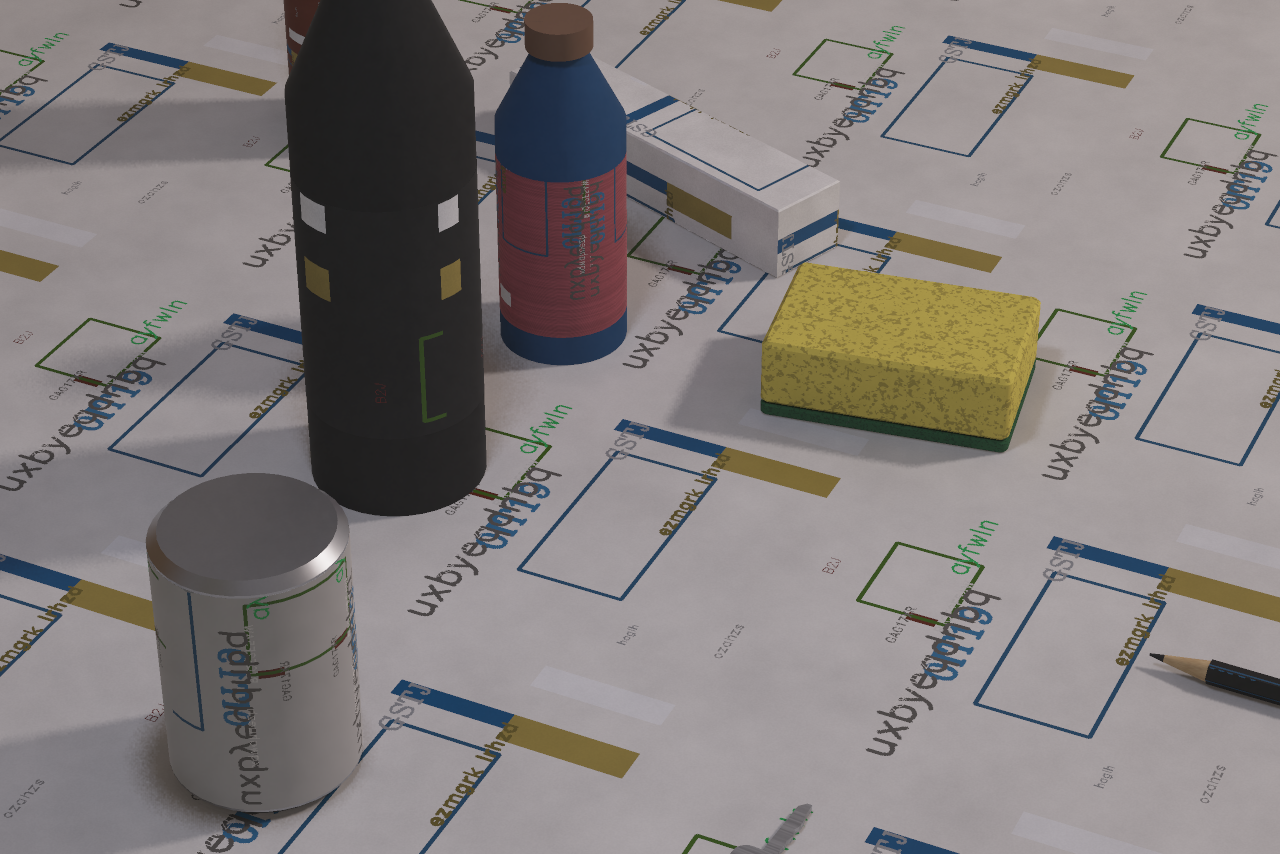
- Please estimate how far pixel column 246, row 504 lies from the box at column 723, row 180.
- About 0.41m.
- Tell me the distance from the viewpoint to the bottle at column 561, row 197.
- About 1.39m.
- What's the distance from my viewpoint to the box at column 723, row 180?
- About 1.50m.
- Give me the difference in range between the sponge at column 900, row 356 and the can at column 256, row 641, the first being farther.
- About 0.24m.
